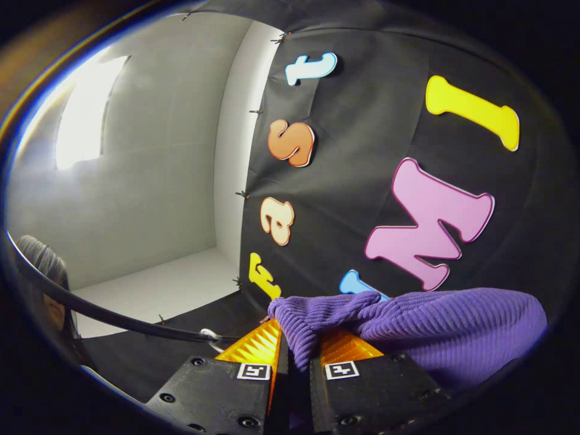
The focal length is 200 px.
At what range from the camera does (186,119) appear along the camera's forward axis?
175.5cm

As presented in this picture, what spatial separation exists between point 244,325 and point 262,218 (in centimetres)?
87.4

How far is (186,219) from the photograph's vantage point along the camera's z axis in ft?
7.60

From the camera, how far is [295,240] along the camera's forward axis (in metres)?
0.81

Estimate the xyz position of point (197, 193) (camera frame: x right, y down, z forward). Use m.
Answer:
(-1.202, -0.358, 2.312)

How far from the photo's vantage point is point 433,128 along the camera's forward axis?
1.068 feet

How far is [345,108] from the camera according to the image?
0.51m

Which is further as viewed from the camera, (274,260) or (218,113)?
(218,113)

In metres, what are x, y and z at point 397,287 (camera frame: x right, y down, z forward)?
(0.316, 0.234, 0.473)

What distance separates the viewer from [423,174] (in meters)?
0.38

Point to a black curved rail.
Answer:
(106, 314)

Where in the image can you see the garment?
(450, 320)

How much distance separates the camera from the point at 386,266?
49.8 cm

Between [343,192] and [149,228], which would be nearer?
[343,192]

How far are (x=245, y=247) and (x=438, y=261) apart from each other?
1.05 meters

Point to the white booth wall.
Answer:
[148, 181]

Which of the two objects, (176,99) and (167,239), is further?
(167,239)

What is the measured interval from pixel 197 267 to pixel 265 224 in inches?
70.18

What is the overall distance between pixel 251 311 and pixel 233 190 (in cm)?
141.6

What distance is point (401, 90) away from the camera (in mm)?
353
